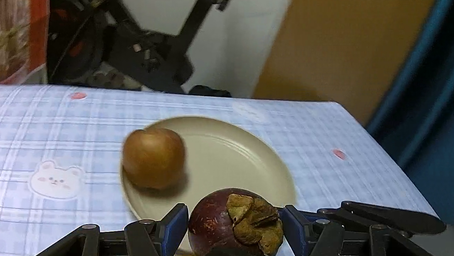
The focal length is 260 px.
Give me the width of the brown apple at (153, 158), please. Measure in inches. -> 2.4 inches
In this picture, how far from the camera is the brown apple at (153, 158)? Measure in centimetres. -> 22.2 centimetres
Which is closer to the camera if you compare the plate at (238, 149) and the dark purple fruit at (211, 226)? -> The dark purple fruit
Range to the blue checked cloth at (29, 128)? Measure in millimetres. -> 258 millimetres
